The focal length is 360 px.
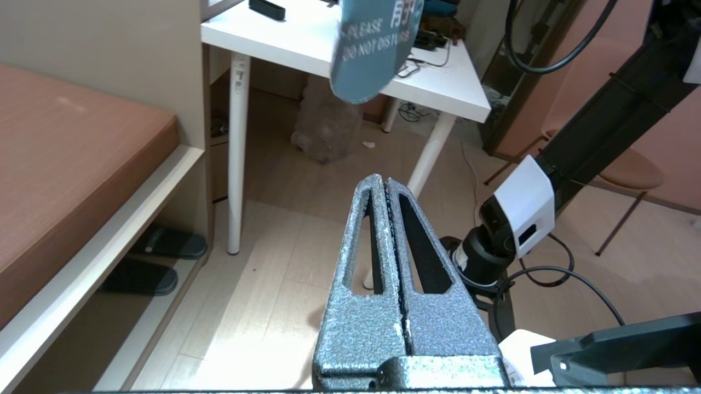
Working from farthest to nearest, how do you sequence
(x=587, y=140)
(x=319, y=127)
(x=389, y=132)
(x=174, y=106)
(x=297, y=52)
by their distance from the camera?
1. (x=389, y=132)
2. (x=319, y=127)
3. (x=174, y=106)
4. (x=297, y=52)
5. (x=587, y=140)

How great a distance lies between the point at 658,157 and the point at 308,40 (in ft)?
7.128

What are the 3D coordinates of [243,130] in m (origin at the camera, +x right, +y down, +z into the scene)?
(-0.262, -0.177, 0.877)

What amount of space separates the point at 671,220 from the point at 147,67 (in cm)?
272.4

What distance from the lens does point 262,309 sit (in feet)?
3.481

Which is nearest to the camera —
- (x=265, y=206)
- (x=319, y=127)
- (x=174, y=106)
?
(x=174, y=106)

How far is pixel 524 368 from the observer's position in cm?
28.0

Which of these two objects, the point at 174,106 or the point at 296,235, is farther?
the point at 296,235

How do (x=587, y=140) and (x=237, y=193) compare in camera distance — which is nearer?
(x=587, y=140)

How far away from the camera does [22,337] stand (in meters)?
0.479

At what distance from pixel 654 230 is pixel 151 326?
243.0 centimetres

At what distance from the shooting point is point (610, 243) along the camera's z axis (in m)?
1.724

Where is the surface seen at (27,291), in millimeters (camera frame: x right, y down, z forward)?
(-456, 127, 498)

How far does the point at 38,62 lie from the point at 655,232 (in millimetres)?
2666

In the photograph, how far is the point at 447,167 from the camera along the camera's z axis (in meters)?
1.867

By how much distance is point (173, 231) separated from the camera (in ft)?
3.424

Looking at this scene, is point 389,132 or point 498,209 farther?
point 389,132

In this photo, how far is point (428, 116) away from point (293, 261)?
1.438 meters

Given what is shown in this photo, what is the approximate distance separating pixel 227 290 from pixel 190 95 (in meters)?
0.585

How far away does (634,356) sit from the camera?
0.246m

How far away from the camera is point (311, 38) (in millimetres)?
754

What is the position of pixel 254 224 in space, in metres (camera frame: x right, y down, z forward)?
(-0.342, 0.079, 1.280)

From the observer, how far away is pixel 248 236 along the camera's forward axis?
1.236 meters
